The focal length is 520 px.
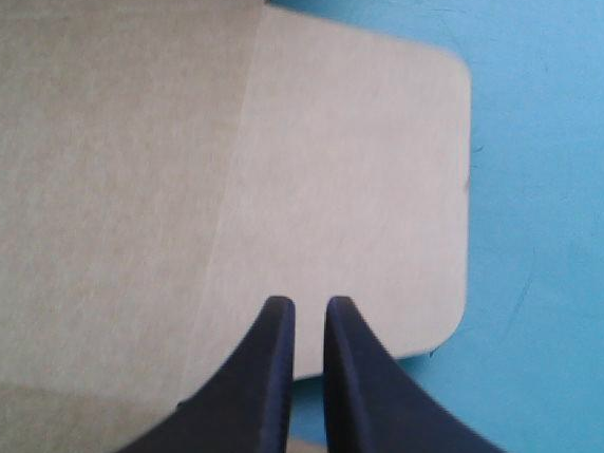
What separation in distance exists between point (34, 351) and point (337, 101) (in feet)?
0.60

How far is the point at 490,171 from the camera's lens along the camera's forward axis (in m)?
0.27

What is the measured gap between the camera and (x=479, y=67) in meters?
0.30

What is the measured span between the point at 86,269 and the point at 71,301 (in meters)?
0.01

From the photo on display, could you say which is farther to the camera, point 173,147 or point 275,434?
point 173,147

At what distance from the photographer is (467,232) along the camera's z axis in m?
0.24

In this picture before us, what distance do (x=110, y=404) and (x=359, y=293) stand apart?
0.11 m

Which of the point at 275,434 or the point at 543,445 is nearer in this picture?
the point at 275,434

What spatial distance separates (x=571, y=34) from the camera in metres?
0.31

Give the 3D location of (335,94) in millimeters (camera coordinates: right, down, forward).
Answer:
(18, -71, 275)

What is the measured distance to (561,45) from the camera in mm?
303

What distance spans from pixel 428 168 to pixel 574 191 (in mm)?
73

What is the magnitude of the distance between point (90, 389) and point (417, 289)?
143 millimetres

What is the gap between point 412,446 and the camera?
0.07 metres

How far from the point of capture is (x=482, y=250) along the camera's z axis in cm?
24.6

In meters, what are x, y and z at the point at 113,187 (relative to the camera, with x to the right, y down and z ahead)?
(-0.091, -0.019, 0.253)

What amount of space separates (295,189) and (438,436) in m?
0.19

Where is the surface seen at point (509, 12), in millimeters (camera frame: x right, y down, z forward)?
(127, -132, 316)

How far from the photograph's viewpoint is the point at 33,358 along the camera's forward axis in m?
0.23

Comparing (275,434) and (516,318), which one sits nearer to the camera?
(275,434)

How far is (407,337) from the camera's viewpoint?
223 mm
